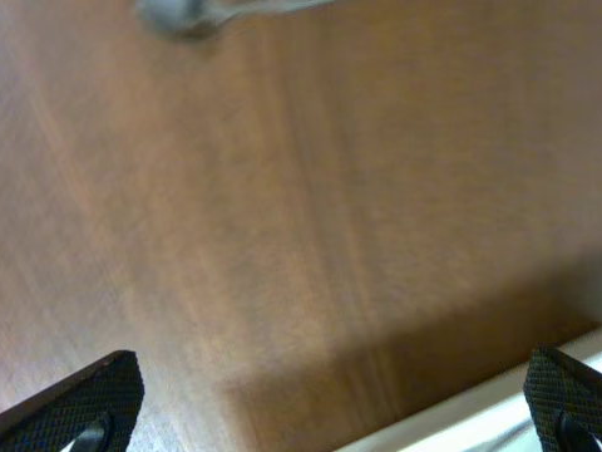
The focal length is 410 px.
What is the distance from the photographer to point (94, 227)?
20.7cm

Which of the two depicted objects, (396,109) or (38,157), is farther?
(396,109)

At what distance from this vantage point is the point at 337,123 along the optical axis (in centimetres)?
21.8

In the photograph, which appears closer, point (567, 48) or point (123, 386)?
point (123, 386)

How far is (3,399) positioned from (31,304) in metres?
0.05

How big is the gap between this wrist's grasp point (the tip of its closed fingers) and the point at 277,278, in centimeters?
13.5

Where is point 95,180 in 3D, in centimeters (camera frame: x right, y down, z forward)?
(-9.7, -2.2, 20.3)

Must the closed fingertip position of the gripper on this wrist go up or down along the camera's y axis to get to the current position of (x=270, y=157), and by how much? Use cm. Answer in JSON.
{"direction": "up", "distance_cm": 7.0}

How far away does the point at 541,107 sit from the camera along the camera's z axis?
237 mm

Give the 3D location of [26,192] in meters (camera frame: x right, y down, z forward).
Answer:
(-0.126, -0.015, 0.199)

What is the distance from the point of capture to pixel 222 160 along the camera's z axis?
21.1 centimetres

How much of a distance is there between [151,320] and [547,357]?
192 millimetres

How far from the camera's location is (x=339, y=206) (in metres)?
0.23

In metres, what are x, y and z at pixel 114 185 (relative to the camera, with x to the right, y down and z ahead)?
(-0.089, -0.020, 0.205)

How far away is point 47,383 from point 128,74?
0.525ft

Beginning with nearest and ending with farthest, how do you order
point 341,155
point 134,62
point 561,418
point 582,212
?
point 561,418 < point 134,62 < point 341,155 < point 582,212

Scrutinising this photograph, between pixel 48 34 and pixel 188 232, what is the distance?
0.11m

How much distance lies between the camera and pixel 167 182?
209 mm

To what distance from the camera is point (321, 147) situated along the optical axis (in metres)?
0.22

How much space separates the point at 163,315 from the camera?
0.727ft

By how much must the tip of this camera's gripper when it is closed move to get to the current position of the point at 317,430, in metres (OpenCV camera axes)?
(0.003, 0.093, 0.158)

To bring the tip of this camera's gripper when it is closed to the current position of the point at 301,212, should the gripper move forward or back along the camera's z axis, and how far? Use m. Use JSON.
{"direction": "forward", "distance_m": 0.129}

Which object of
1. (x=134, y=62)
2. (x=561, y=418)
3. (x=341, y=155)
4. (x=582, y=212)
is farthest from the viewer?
(x=582, y=212)

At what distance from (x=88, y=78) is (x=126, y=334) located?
4.99 inches

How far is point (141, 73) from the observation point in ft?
0.65

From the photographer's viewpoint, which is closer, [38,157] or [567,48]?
[38,157]

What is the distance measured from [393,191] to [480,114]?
70 millimetres
